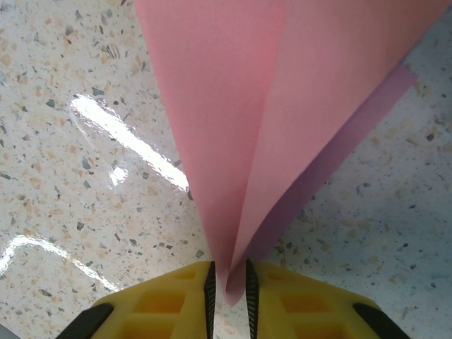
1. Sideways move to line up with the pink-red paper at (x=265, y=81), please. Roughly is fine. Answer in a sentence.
It's 1 centimeter right.
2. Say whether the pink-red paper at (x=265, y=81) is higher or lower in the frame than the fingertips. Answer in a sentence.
In the frame, the pink-red paper at (x=265, y=81) appears higher than the fingertips.
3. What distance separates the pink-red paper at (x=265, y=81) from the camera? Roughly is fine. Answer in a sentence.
The depth is 8 centimeters.
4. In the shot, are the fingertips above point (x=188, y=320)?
Yes.
